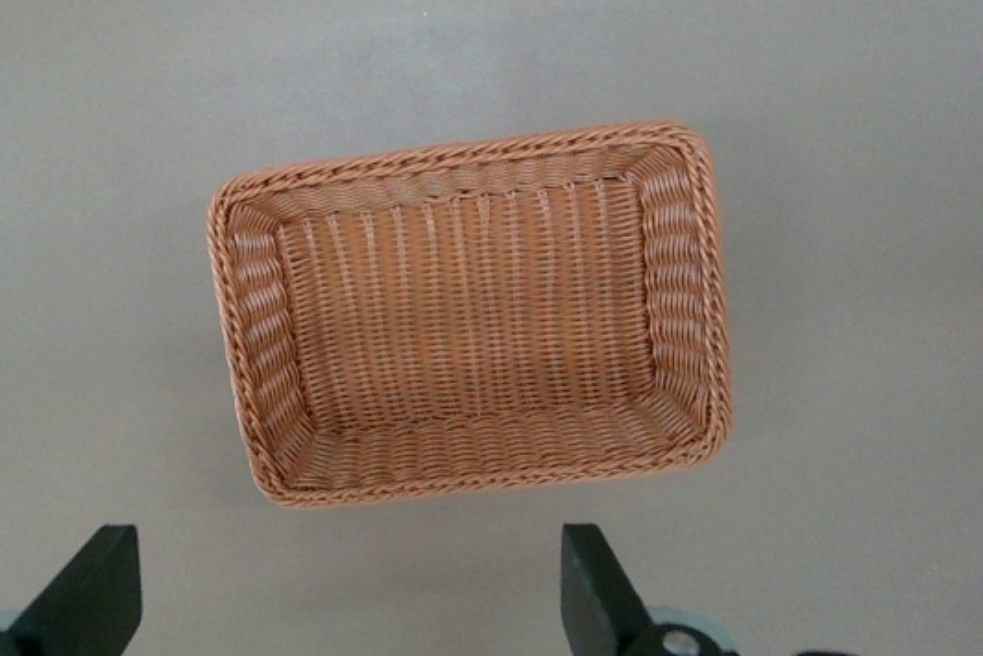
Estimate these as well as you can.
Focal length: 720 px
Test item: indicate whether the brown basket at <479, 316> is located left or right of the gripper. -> right
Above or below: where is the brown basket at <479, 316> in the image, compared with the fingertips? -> above
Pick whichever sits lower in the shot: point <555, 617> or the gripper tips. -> point <555, 617>
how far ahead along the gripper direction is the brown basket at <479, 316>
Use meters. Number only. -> 0.394
